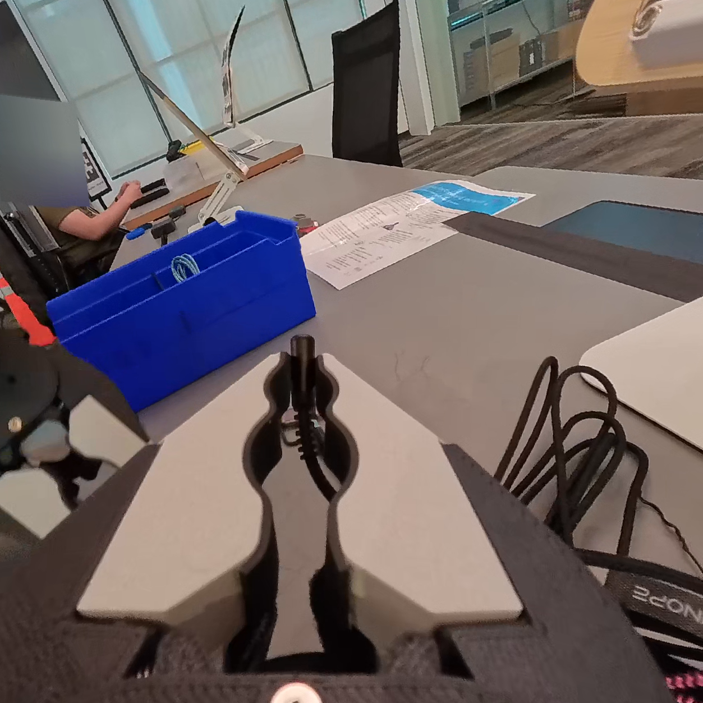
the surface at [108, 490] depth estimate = 7.6 cm.
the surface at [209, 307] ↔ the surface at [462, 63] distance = 546.1 cm.
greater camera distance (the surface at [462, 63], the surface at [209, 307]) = The surface at [462, 63].
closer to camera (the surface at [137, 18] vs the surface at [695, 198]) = The surface at [695, 198].
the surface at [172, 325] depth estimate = 42.6 cm.
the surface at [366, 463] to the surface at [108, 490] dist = 4.9 cm.
